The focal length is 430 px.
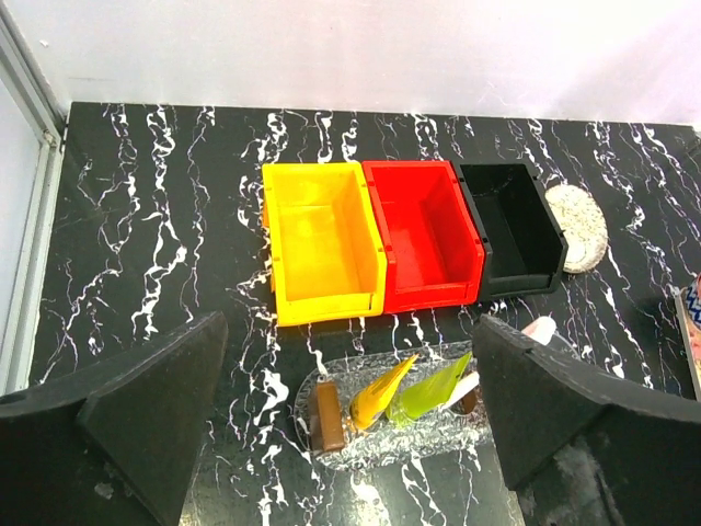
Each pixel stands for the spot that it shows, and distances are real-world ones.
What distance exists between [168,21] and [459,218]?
421 mm

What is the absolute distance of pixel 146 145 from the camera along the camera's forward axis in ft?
1.85

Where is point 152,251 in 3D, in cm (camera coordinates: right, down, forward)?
(-23.4, -1.8, 49.9)

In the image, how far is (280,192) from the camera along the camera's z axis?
1.730ft

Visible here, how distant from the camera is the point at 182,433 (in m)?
0.11

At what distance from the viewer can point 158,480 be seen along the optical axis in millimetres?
99

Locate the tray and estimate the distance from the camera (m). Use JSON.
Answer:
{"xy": [374, 452], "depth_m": 0.445}

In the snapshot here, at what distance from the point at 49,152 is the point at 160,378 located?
581mm

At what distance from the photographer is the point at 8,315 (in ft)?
1.43

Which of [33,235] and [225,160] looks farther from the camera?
[225,160]

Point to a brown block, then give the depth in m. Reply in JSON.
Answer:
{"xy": [326, 414], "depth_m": 0.378}

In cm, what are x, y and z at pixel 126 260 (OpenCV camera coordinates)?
(-25.9, -0.8, 48.8)

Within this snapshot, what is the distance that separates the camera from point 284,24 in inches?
20.82

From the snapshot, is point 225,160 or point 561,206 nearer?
point 225,160

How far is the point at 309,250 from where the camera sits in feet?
1.77

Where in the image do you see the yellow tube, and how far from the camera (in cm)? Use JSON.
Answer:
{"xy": [381, 393], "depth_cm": 32.4}

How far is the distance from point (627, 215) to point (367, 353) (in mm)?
510

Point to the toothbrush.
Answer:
[466, 386]

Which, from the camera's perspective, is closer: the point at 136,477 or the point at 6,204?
the point at 136,477

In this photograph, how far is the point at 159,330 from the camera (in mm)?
460

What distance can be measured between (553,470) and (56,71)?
2.208 feet
